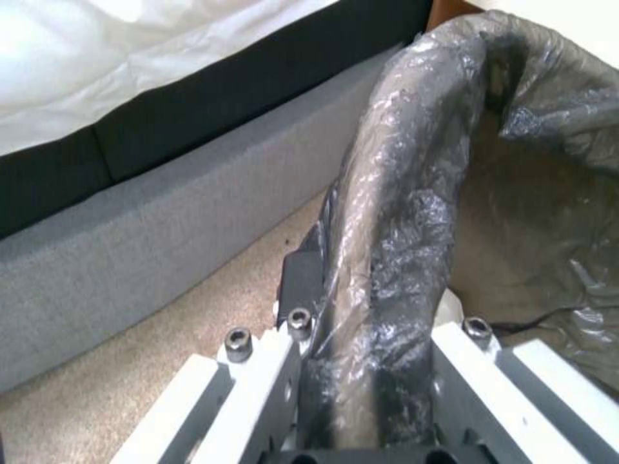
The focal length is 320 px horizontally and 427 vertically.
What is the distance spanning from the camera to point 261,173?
0.572m

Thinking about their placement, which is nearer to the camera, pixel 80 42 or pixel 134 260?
pixel 80 42

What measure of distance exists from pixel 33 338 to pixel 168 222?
203mm

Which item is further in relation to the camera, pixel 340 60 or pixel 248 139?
pixel 340 60

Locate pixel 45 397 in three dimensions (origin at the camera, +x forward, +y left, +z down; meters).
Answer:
(0.437, 0.365, 0.167)

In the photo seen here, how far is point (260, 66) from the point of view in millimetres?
483

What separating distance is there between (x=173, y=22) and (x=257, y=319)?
13.98 inches

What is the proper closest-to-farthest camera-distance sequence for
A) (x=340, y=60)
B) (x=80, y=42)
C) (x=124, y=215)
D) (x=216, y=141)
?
(x=80, y=42), (x=124, y=215), (x=216, y=141), (x=340, y=60)

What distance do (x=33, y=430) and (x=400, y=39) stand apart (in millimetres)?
826

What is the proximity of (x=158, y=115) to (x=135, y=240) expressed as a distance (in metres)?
0.137

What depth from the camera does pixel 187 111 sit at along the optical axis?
0.444m

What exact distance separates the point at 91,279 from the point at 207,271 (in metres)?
0.185

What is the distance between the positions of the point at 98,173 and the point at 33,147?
7.0cm

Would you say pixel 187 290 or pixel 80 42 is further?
pixel 187 290

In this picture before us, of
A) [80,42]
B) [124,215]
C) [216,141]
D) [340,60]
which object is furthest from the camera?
[340,60]

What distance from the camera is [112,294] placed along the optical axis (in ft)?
1.551

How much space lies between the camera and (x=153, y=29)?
321 mm

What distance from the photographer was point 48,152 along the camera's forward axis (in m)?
0.370

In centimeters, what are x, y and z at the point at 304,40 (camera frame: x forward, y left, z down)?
(51.9, 1.2, -23.6)

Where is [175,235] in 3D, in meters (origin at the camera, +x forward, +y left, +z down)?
(0.499, 0.212, 0.000)

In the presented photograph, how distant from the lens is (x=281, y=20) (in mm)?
431

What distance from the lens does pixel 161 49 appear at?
0.354m

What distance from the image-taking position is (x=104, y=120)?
392 mm
